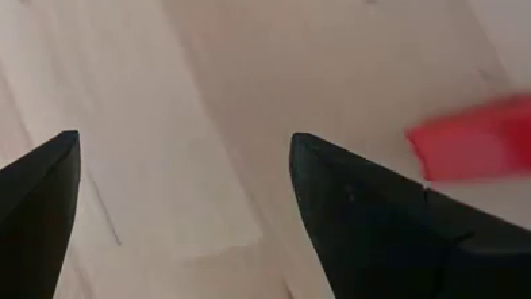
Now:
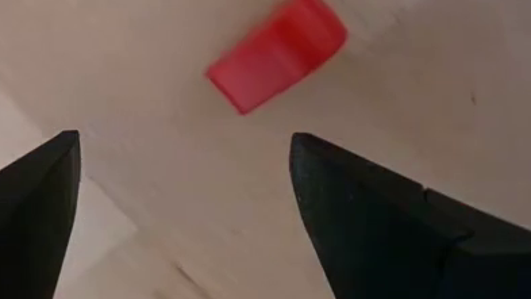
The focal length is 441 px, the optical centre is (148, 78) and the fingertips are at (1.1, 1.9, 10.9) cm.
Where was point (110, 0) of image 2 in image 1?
[333, 36]
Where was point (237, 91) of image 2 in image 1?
[433, 159]
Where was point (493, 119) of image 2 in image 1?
out of view
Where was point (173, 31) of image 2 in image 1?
[388, 86]
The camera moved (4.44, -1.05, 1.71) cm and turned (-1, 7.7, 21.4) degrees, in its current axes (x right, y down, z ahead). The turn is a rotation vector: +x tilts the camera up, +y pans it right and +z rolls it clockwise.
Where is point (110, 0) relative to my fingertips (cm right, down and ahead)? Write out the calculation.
Same point in image 1: (333, 36)
Lens distortion: small
With the camera's turn undone = (333, 36) rotated by (1, -7.7, -21.4) degrees = (241, -21)
Parallax in x = 241 - 110 = 131 px
Pixels from centre = 241 - 148 = 93 px
Depth = (focal length * move right - pixels from centre * move ahead) / parallax = (441 * 4.44 - 93 * 1.71) / 131 = (1958.04 - 159.03) / 131 = 1799.01 / 131 = 13.7 cm
Right of the camera = (x - centre x) * depth / focal length = (110 - 148) * 13.7 / 441 = -1.2 cm
Down from the camera = (y - centre y) * depth / focal length = (0 - 78) * 13.7 / 441 = -2.4 cm
From the fingertips = (right, down, depth) - fingertips = (-1.2, -2.4, 13.7) - (1.1, 1.9, 10.9) = (-2.3, -4.3, 2.8) cm
Would closing now pinch that exact spot? no
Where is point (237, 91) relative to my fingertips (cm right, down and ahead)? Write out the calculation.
Same point in image 1: (433, 159)
Lens distortion: small
With the camera's turn undone = (433, 159) rotated by (1, -7.7, -21.4) degrees = (364, 55)
Parallax in x = 364 - 237 = 127 px
Pixels from centre = 364 - 148 = 216 px
Depth = (focal length * move right - pixels from centre * move ahead) / parallax = (441 * 4.44 - 216 * 1.71) / 127 = (1958.04 - 369.36) / 127 = 1588.68 / 127 = 12.5 cm
Right of the camera = (x - centre x) * depth / focal length = (237 - 148) * 12.5 / 441 = 2.5 cm
Down from the camera = (y - centre y) * depth / focal length = (91 - 78) * 12.5 / 441 = 0.4 cm
From the fingertips = (right, down, depth) - fingertips = (2.5, 0.4, 12.5) - (1.1, 1.9, 10.9) = (1.4, -1.5, 1.6) cm
Would closing now pinch that exact spot? no
